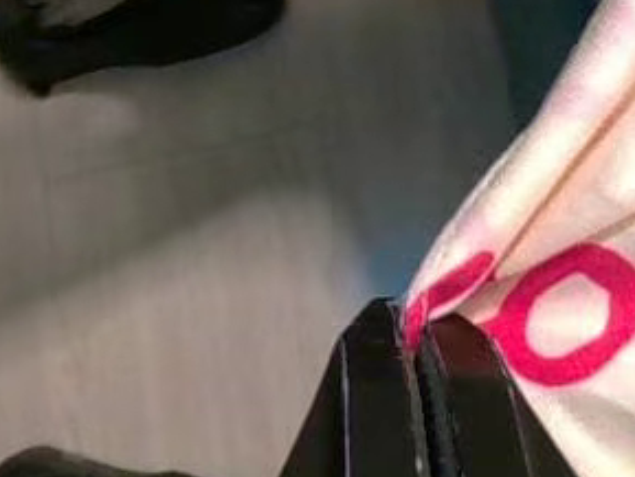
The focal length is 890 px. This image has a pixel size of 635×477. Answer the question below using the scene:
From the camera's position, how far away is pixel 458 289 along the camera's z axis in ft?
0.378

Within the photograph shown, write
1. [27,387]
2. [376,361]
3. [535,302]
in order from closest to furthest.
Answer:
[376,361]
[535,302]
[27,387]

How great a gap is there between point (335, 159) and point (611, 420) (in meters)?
0.510

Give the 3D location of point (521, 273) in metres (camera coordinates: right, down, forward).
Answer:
(0.026, 0.005, 0.119)

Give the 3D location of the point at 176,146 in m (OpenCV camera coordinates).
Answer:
(-0.098, -0.062, 0.622)

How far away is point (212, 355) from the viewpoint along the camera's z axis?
597 mm

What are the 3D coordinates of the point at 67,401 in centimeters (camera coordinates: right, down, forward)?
(-16.5, 10.6, 59.8)

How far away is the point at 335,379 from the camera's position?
94mm

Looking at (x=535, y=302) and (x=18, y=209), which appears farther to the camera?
(x=18, y=209)

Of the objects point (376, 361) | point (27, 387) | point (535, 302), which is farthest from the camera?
point (27, 387)

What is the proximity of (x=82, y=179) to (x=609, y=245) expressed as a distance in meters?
0.550

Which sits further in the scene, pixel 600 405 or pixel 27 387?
pixel 27 387

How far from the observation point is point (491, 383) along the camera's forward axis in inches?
3.48

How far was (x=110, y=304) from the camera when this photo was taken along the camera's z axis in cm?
60.8

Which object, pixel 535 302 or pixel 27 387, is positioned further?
pixel 27 387

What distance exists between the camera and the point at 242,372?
23.36 inches

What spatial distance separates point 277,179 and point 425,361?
1.721 ft

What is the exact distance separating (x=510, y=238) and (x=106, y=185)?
1.747ft

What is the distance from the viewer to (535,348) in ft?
0.386

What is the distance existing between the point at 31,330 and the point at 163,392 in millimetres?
98

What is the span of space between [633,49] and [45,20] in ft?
1.770

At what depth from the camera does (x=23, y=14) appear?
23.37 inches

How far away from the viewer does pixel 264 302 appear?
0.600 metres
